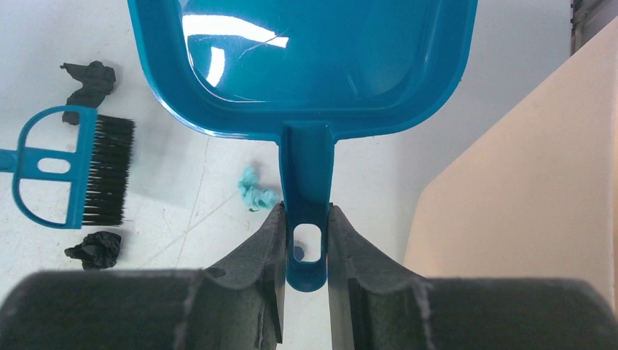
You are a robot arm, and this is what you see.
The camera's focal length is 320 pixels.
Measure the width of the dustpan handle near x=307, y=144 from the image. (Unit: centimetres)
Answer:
1.8cm
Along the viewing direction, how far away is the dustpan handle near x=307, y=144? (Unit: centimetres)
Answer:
12.3cm
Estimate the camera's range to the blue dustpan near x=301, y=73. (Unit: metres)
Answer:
0.129m
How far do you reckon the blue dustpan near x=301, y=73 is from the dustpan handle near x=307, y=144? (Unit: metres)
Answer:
0.030m
